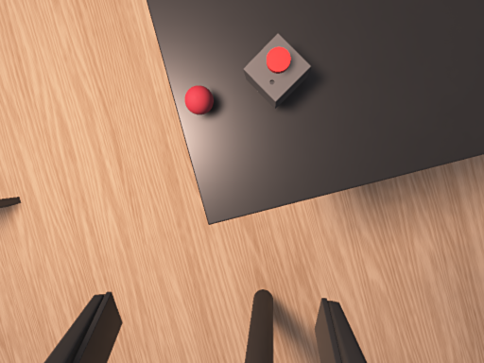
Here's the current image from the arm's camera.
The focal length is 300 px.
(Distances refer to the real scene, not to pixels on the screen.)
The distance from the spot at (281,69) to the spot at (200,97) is 111 millimetres.
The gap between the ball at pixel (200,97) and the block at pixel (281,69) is 52 millimetres.
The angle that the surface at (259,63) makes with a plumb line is 90°.
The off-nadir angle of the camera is 6°.
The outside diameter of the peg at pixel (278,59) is 30 millimetres.
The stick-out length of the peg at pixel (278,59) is 9 millimetres.
